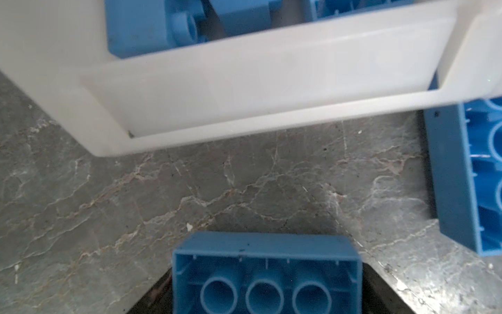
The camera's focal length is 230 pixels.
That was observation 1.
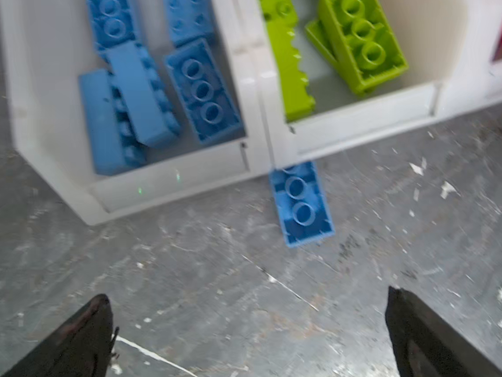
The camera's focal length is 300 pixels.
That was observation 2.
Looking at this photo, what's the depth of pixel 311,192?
about 19.4cm
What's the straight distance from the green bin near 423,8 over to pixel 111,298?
about 27.0cm
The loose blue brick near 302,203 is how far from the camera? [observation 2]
about 19.3cm
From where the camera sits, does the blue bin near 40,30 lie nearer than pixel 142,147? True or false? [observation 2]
true
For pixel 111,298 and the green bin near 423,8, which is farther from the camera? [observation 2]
pixel 111,298
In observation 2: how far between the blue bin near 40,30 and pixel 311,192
about 18.4cm
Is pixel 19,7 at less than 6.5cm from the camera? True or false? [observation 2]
false
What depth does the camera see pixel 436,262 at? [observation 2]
about 21.3cm
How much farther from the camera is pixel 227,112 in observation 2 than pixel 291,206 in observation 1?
10.2cm
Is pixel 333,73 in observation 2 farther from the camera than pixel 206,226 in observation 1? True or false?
true
